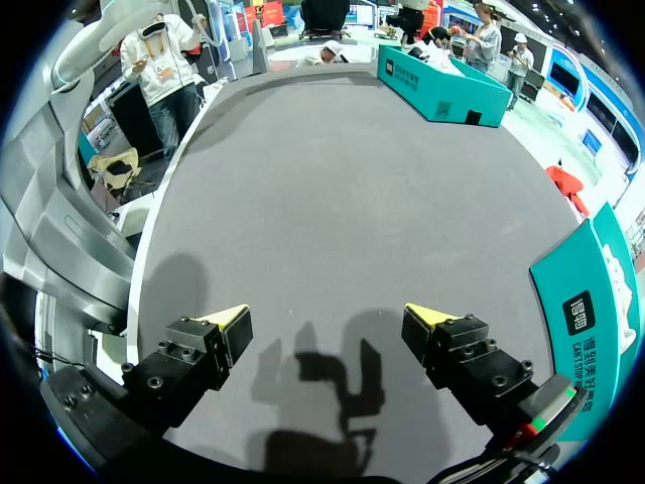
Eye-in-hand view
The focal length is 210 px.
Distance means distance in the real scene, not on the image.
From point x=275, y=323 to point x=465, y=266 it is twenty-five centimetres.
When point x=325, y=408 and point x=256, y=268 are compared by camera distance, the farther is point x=256, y=268.
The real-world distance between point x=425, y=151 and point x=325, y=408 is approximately forty-four centimetres.
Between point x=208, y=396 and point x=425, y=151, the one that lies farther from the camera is point x=425, y=151.
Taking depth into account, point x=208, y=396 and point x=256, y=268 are eighteen centimetres apart.
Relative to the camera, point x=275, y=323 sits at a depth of twenty-two centimetres.
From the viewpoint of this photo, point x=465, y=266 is twenty-four centimetres away.
